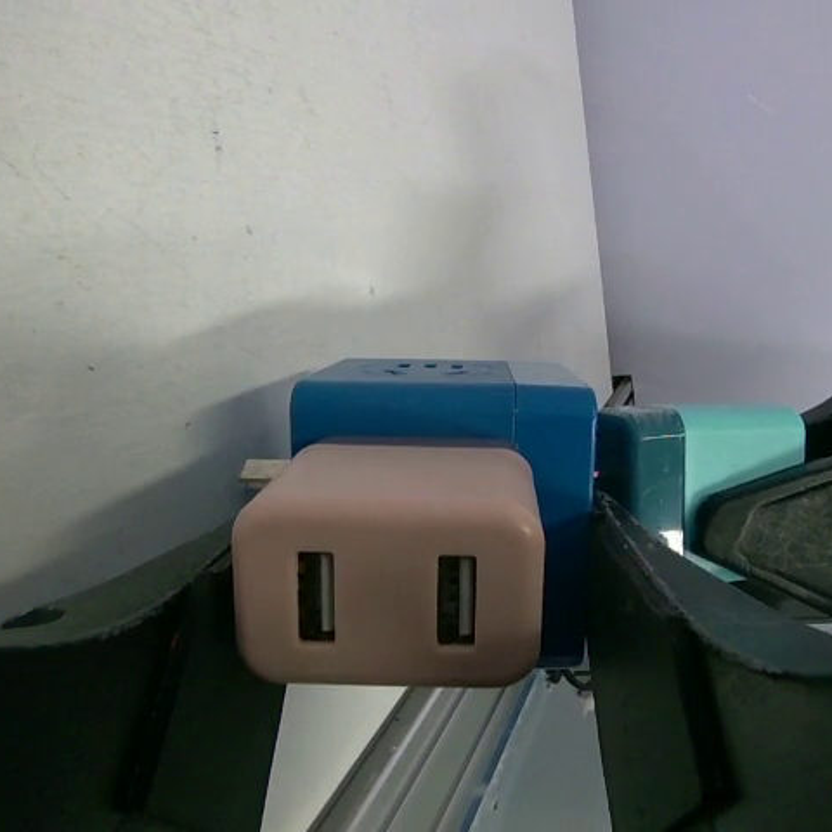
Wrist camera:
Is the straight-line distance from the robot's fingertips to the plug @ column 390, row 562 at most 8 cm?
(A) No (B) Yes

(B) Yes

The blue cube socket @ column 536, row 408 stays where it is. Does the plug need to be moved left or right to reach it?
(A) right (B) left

(A) right

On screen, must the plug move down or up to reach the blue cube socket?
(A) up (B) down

(A) up

